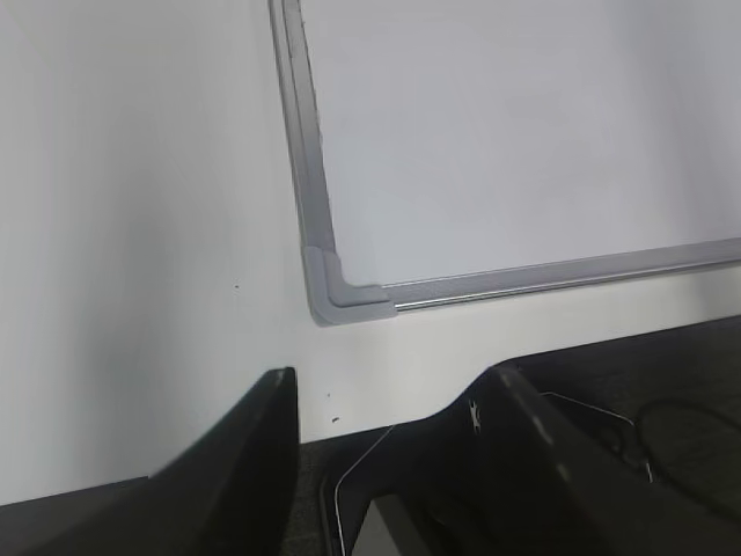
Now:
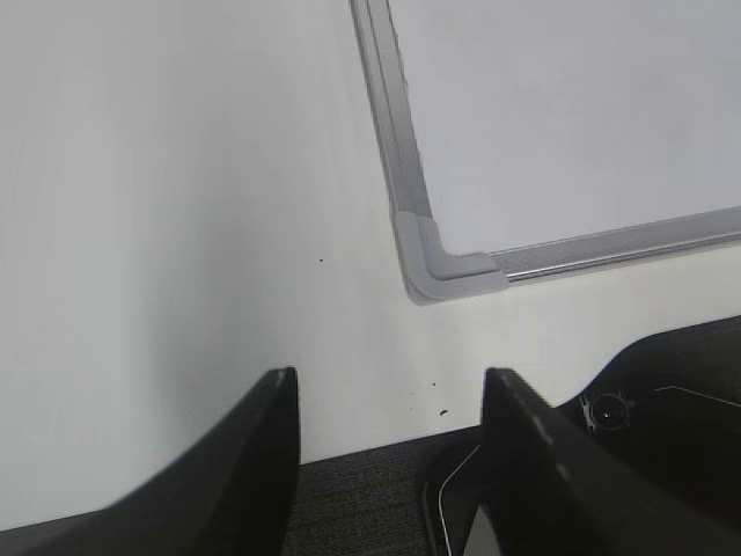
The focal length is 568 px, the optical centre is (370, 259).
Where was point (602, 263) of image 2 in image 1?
[473, 299]
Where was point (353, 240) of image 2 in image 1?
[266, 267]
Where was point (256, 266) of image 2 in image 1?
[176, 286]
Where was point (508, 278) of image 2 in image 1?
[397, 308]
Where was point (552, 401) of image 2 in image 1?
[426, 412]
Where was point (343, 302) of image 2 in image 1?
[253, 322]
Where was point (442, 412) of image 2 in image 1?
[334, 419]
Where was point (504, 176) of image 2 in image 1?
[399, 221]
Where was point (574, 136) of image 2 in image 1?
[458, 191]
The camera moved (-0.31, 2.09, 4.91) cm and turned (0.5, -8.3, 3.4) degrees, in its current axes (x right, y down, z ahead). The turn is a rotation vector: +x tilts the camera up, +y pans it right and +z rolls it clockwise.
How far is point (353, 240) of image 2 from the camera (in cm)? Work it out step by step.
Same point in image 1: (266, 267)
Lens distortion: small
Without the rotation = (266, 267) rotated by (-0.5, 8.3, -3.4) degrees = (350, 275)
Disparity in y = 275 - 240 = 35 px
Pixels from centre = 275 - 259 = 16 px
Depth = (focal length * move down - pixels from centre * move ahead) / disparity = (568 * 2.09 - 16 * 4.91) / 35 = (1187.12 - 78.56) / 35 = 1108.56 / 35 = 31.7 cm
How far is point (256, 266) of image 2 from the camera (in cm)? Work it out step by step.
Same point in image 1: (176, 286)
Lens distortion: small
Without the rotation = (176, 286) rotated by (-0.5, 8.3, -3.4) degrees = (266, 299)
Disparity in y = 299 - 266 = 33 px
Pixels from centre = 299 - 259 = 40 px
Depth = (focal length * move down - pixels from centre * move ahead) / disparity = (568 * 2.09 - 40 * 4.91) / 33 = (1187.12 - 196.4) / 33 = 990.72 / 33 = 30.0 cm
